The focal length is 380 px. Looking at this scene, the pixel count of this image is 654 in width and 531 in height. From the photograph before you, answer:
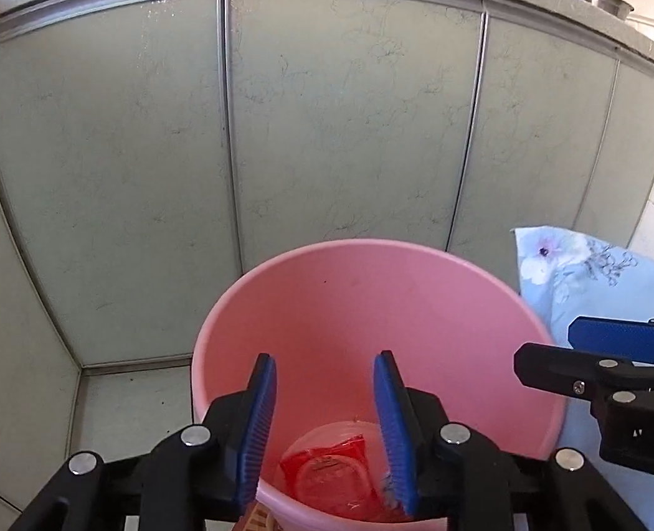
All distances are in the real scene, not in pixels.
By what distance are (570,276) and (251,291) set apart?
259 millimetres

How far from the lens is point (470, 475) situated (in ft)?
0.209

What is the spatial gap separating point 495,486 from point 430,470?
0.015m

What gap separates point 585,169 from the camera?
71.4 cm

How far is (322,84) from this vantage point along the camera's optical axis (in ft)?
1.608

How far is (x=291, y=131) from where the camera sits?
52.0 centimetres

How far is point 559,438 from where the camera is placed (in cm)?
16.4

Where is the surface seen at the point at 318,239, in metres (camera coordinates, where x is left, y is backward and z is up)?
(0.014, -0.643, 0.043)

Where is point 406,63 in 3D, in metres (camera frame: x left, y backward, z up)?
(-0.115, -0.497, 0.295)

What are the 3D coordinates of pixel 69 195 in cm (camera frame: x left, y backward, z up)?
(38.0, -47.0, 10.4)

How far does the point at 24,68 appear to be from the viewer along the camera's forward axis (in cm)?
34.2

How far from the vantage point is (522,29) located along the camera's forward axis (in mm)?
494

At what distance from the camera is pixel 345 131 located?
1.774 feet

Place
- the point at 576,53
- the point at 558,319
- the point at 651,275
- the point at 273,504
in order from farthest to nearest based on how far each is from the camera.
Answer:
the point at 576,53 → the point at 651,275 → the point at 558,319 → the point at 273,504

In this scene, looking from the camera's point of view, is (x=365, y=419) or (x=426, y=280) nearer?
(x=426, y=280)

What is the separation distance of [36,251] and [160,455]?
2.025 ft

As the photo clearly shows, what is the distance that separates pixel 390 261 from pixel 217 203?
0.341 meters

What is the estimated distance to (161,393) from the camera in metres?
0.701

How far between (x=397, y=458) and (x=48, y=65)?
56.4 centimetres

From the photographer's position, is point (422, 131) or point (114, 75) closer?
point (114, 75)

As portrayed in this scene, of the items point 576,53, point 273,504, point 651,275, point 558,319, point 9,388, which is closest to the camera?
point 273,504

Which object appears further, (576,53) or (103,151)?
(576,53)

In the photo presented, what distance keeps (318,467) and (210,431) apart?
30.0cm
